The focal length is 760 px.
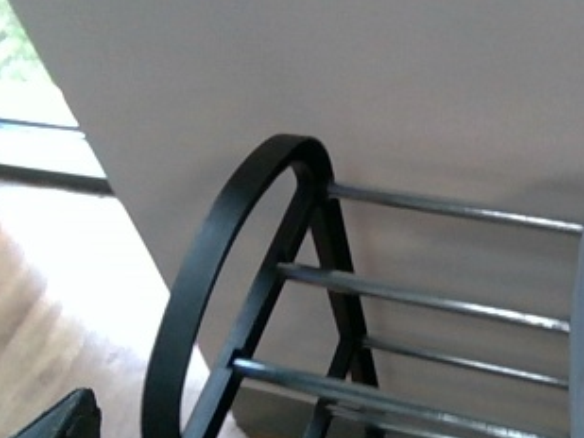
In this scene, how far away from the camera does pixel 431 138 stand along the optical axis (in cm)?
41.2

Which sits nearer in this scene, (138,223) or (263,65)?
(263,65)

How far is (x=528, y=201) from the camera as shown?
16.52 inches

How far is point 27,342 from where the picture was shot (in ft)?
3.770

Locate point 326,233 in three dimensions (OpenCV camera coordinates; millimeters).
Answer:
(20, 8, 429)

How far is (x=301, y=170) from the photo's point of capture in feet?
1.314

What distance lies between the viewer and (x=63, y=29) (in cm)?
46.0

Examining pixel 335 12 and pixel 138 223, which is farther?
pixel 138 223

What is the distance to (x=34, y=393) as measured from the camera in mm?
1080

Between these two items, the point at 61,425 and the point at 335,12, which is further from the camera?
the point at 335,12

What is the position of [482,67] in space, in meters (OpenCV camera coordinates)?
(0.094, -0.075, 0.366)

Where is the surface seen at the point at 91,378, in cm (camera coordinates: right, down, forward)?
(-28.1, 22.6, 107.8)

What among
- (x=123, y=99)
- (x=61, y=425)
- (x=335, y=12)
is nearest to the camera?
(x=61, y=425)

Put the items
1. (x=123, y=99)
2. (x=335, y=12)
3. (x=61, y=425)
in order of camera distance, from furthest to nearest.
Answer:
(x=123, y=99) → (x=335, y=12) → (x=61, y=425)

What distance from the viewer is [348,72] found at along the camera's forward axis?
40.1cm

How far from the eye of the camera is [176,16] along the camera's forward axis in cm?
41.7

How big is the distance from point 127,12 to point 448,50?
0.597ft

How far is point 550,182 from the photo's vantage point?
1.322 ft

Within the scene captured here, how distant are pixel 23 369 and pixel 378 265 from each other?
30.08 inches

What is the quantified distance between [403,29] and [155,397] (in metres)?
0.208

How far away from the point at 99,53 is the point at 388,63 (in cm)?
18.3

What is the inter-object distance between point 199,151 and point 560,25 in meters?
0.248

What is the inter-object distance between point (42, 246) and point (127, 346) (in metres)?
0.295
